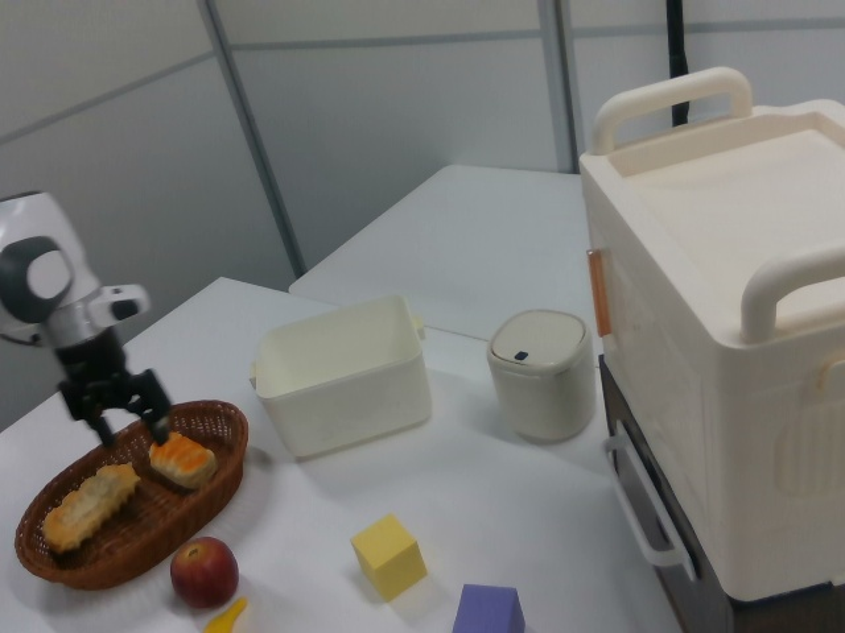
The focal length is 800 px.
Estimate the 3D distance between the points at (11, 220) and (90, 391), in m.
0.248
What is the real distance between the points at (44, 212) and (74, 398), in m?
0.265
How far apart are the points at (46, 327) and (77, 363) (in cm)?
5.6
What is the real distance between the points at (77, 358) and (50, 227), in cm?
16.1
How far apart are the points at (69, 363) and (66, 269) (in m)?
0.133
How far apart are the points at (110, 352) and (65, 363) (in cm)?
5.3
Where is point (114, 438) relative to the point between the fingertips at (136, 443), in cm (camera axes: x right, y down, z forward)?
-3.8, -0.4, 2.2
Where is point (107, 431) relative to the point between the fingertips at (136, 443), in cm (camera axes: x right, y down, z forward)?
-4.4, -1.4, 1.3
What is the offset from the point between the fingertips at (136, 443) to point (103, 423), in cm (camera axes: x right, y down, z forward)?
-4.7, -2.5, 0.8
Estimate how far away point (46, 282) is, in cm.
86.3
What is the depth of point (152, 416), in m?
1.003
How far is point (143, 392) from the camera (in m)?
0.987
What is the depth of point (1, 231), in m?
0.864
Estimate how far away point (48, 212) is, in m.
0.912
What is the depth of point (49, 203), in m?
0.919
